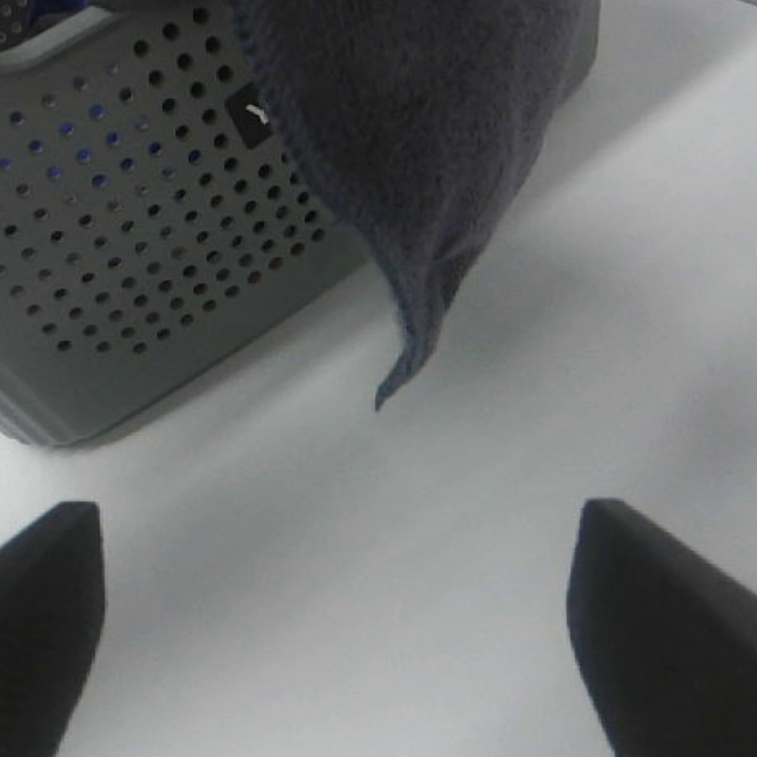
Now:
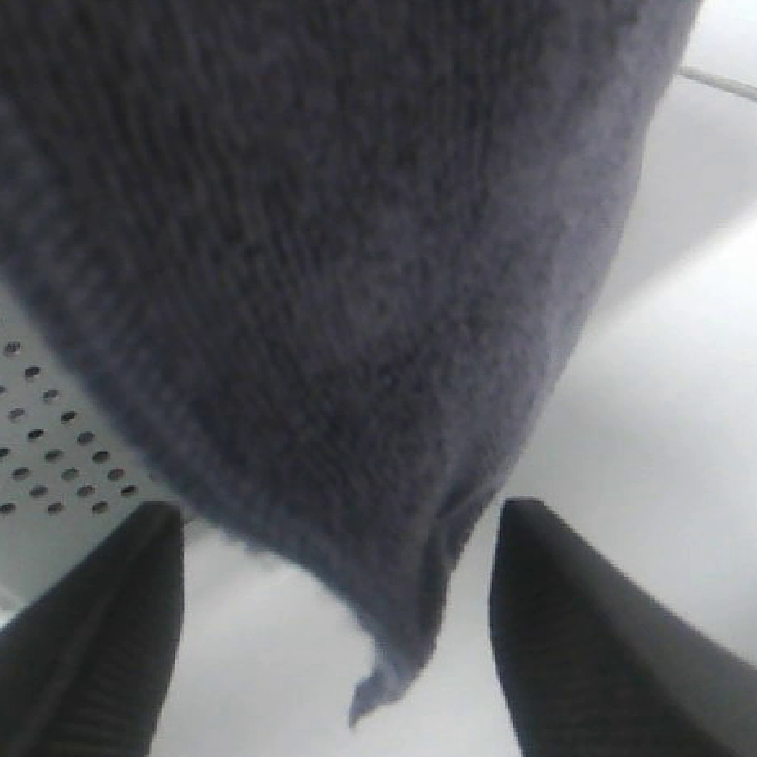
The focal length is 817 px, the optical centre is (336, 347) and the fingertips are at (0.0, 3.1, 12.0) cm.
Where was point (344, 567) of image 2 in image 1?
[382, 240]
